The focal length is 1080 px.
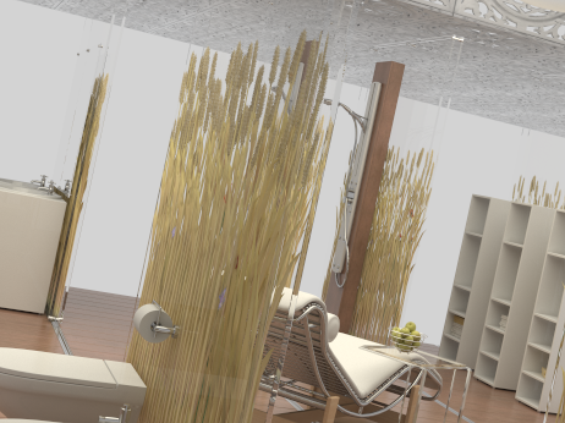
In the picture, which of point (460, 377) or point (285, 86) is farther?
point (460, 377)

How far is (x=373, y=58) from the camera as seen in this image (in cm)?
971

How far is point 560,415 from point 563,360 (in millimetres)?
190

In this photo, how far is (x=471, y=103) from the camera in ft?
48.6

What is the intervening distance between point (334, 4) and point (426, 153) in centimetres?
526

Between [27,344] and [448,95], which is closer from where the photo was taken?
[27,344]

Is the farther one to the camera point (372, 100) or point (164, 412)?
point (372, 100)

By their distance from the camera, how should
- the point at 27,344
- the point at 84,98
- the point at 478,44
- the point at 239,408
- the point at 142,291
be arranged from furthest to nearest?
the point at 478,44
the point at 84,98
the point at 27,344
the point at 142,291
the point at 239,408

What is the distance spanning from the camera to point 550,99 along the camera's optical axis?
9045 millimetres

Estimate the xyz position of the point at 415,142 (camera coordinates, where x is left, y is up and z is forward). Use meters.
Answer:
(-1.04, 0.54, 8.47)

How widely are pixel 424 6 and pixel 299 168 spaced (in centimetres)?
576

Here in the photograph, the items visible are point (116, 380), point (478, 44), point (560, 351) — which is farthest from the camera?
point (478, 44)

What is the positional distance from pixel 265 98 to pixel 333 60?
14.7 inches

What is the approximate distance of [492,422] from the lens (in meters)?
7.01

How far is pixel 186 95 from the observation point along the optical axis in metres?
4.45

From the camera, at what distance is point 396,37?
33.5ft

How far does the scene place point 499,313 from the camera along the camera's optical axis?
8707mm

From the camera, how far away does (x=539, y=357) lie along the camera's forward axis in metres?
8.05

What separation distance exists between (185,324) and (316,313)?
129 cm

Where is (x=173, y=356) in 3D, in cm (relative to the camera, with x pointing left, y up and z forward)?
(37, -50, 379)

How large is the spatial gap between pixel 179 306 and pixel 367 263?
5.20 meters

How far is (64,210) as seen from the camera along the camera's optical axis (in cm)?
763

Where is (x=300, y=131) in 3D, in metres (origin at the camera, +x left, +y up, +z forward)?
(-0.05, 0.21, 2.89)
